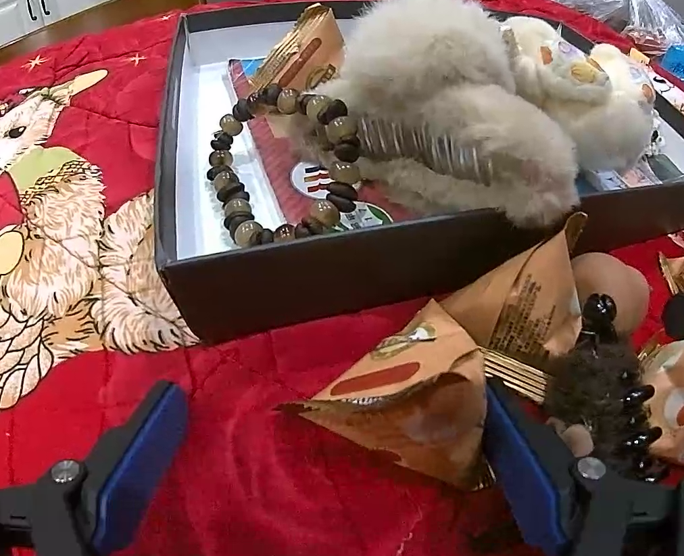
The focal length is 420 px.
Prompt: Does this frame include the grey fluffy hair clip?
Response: Yes

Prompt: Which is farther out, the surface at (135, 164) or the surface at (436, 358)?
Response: The surface at (135, 164)

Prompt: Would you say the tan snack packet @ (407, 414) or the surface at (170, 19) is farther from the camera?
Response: The surface at (170, 19)

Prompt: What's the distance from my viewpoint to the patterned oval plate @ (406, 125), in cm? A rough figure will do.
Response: Not in view

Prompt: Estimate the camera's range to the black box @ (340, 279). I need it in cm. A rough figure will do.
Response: 12 centimeters

